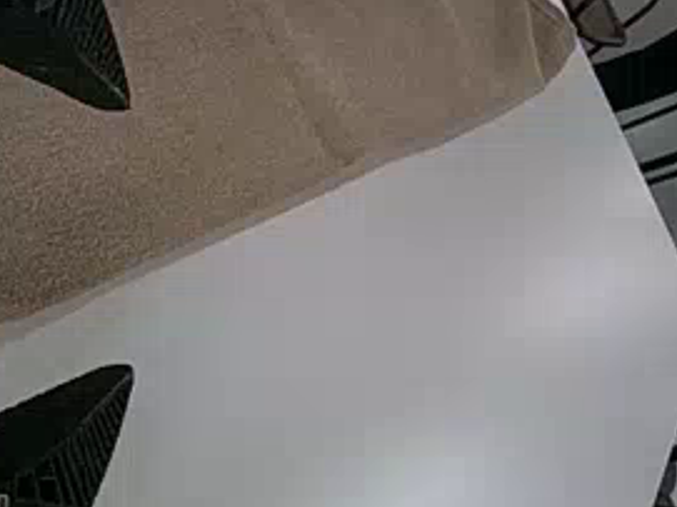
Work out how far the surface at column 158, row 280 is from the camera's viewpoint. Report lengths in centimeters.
25.4 cm
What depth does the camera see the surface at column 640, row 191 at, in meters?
0.665 m
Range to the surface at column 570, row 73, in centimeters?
61.9 cm
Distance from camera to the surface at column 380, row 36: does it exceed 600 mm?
Nope
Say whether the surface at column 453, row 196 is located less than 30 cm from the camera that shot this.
Nope
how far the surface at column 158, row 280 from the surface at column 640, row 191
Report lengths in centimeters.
62.3 cm
